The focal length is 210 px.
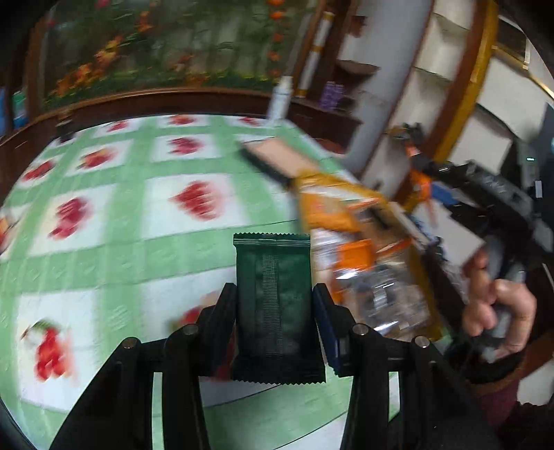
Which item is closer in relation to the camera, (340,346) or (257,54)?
(340,346)

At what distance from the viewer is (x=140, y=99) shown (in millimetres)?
843

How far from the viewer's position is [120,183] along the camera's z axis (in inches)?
11.03

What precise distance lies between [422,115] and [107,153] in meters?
1.591

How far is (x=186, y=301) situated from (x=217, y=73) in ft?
4.512

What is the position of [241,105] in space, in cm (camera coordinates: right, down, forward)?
(-21.5, -82.0, 117.8)

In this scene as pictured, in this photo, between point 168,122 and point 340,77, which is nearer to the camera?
point 168,122

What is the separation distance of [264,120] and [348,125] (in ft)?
3.677

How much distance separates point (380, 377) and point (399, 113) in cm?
145.2

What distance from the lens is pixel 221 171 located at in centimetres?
36.8

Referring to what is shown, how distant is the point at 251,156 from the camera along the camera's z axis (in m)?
0.391

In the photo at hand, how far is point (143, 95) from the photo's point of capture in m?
0.838

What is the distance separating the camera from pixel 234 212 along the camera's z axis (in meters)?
0.302

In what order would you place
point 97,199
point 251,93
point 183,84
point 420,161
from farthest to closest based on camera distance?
1. point 251,93
2. point 183,84
3. point 97,199
4. point 420,161

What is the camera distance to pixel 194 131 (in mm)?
475

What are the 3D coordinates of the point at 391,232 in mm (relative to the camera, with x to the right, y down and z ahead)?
(157, 0, 258)

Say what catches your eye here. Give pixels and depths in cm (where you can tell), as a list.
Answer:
- yellow tray (332,183): 37.1 cm
- open tan glasses case (274,156)
- green fruit-print tablecloth (121,225): 22.9 cm
- white spray bottle (282,97): 56.0 cm
- dark green snack packet (274,312): 11.2 cm

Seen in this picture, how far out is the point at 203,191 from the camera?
0.317m
